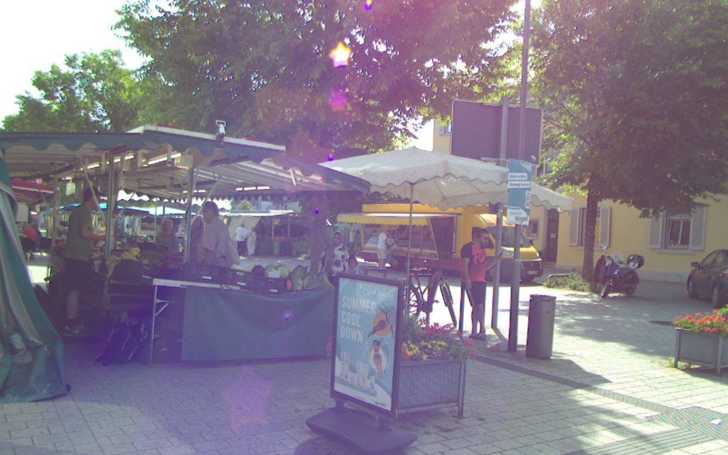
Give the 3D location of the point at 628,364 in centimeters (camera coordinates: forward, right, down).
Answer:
(776, 329, 167)

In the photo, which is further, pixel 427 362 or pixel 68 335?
pixel 68 335

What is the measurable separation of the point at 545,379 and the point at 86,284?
5667mm

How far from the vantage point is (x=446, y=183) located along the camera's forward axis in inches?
433

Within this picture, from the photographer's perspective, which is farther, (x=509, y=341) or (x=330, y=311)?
(x=509, y=341)

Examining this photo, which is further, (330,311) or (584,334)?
(584,334)

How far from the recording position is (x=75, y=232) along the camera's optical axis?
7.08 meters

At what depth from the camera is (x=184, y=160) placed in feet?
21.0

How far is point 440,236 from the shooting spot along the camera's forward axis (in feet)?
74.8

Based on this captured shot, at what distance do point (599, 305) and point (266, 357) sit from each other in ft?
36.2

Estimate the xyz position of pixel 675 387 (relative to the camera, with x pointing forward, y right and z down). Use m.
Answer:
(6.71, 3.33, 1.66)

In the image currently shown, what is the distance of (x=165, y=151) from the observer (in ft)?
19.2

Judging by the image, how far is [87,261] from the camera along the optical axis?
7148 millimetres

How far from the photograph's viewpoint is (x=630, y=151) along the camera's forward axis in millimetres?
18251

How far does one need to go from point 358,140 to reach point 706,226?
52.2 feet

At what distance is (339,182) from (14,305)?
11.3ft

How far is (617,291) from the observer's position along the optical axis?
18884 mm

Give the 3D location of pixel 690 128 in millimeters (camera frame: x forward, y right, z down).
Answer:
(18309, 9242, -2681)

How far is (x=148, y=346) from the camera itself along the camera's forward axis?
235 inches

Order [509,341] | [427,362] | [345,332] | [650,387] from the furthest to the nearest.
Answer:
[509,341] > [650,387] > [427,362] > [345,332]

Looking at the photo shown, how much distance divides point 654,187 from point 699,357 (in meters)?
11.6

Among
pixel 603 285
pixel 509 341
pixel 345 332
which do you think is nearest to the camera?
pixel 345 332

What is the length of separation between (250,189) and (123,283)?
2.76m
